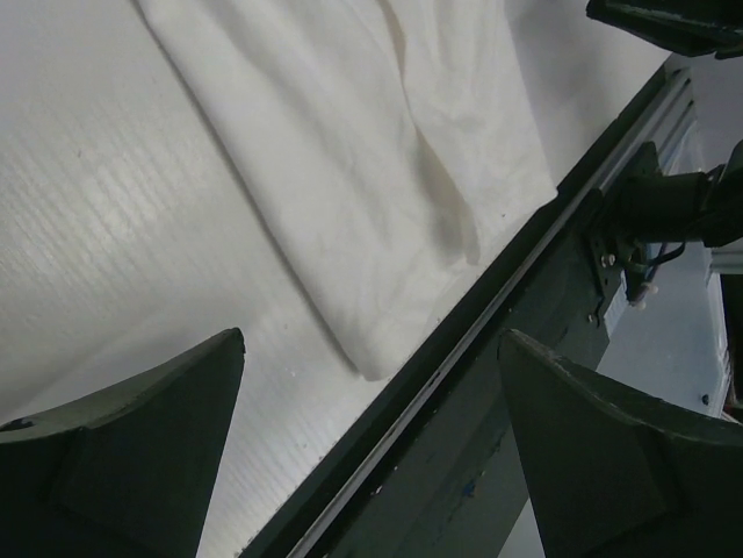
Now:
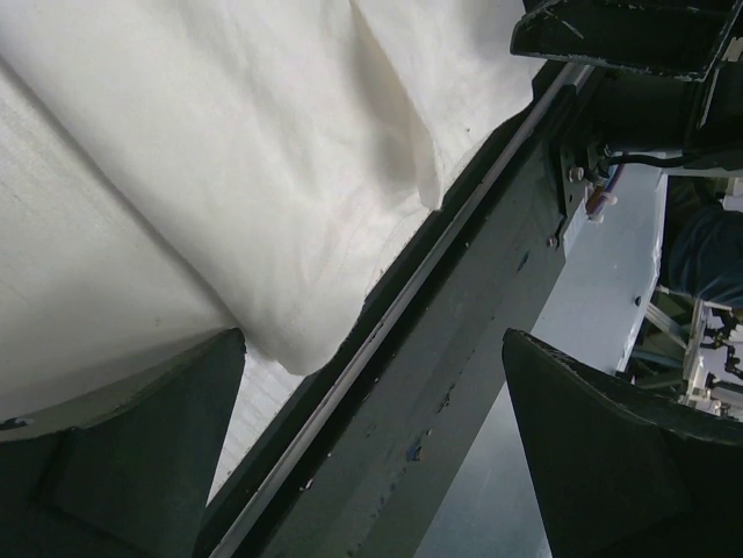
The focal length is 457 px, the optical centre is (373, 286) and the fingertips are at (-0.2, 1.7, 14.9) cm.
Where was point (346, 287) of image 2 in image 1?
[410, 317]
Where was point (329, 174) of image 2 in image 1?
[400, 238]
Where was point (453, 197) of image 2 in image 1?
[497, 272]
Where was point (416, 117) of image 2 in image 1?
[461, 200]
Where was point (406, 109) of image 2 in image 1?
[455, 196]
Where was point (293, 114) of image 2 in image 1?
[377, 195]
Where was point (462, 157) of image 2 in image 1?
[499, 234]
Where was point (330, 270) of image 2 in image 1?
[399, 304]
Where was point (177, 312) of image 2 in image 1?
[296, 321]
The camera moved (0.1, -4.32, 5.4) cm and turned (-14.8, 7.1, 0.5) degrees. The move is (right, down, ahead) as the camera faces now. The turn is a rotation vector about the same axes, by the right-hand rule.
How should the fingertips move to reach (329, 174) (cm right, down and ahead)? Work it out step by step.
Same point in image 1: (400, 238)
Lens distortion: small
With the camera's turn undone = (400, 238) rotated by (14.8, -7.1, -0.5) degrees = (342, 112)
Disparity in y = 112 - 174 = -62 px
Pixels from centre = 112 - 286 = -174 px
Depth = (focal length · move down - pixels from centre · move ahead) / disparity = (457 · (-4.32) - (-174) · 5.4) / (-62) = (-1974.24 - (-939.6)) / (-62) = -1034.64 / (-62) = 16.7 cm
Right of the camera = (x - centre x) · depth / focal length = (329 - 373) · 16.7 / 457 = -1.6 cm
Down from the camera = (y - centre y) · depth / focal length = (174 - 286) · 16.7 / 457 = -4.1 cm
Offset = (right, down, depth) - fingertips = (-1.6, -4.1, 16.7) - (-0.2, 1.7, 14.9) = (-1.4, -5.8, 1.8) cm
Is that point where the fingertips would close? no
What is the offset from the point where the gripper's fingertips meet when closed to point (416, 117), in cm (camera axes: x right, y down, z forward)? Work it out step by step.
Same point in image 1: (461, 200)
Lens distortion: small
With the camera's turn undone = (461, 200) rotated by (14.8, -7.1, -0.5) degrees = (407, 70)
Disparity in y = 70 - 117 = -47 px
Pixels from centre = 70 - 286 = -216 px
Depth = (focal length · move down - pixels from centre · move ahead) / disparity = (457 · (-4.32) - (-216) · 5.4) / (-47) = (-1974.24 - (-1166.4)) / (-47) = -807.84 / (-47) = 17.2 cm
Right of the camera = (x - centre x) · depth / focal length = (416 - 373) · 17.2 / 457 = 1.6 cm
Down from the camera = (y - centre y) · depth / focal length = (117 - 286) · 17.2 / 457 = -6.4 cm
Offset = (right, down, depth) - fingertips = (1.6, -6.4, 17.2) - (-0.2, 1.7, 14.9) = (1.8, -8.1, 2.3) cm
Is that point where the fingertips would close? no
